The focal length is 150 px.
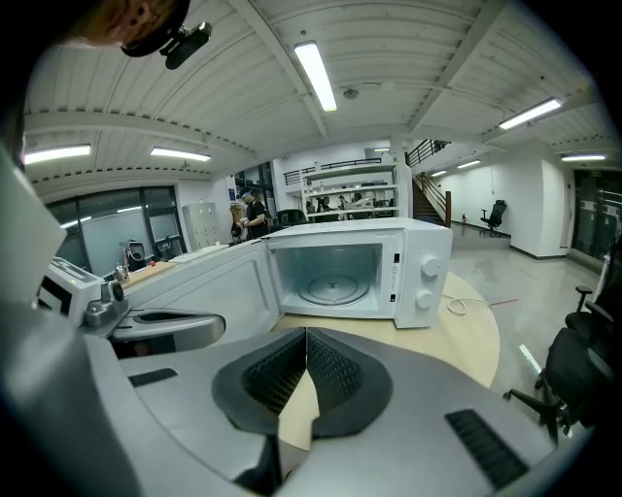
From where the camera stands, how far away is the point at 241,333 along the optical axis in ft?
1.01

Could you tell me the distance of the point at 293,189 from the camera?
565.1 cm

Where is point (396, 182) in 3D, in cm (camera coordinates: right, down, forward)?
(191.8, -161.1, 272.2)

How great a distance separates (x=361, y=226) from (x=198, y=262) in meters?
0.34

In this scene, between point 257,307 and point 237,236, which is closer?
point 257,307

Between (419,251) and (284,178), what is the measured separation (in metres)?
6.28

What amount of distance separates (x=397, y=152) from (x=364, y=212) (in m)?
1.46

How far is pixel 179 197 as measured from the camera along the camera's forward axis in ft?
10.21

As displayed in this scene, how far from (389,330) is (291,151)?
4.04 m

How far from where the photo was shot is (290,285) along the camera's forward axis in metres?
0.52

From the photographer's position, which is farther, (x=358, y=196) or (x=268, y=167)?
(x=268, y=167)

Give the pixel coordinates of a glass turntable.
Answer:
(333, 287)

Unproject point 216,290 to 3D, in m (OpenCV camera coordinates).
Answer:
(-0.177, 0.067, 0.255)

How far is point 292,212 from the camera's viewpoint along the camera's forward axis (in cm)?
141.4

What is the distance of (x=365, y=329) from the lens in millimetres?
357

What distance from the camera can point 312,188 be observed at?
10.008 feet

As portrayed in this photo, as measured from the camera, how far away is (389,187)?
8.666ft

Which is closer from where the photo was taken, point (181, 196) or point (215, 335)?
point (215, 335)
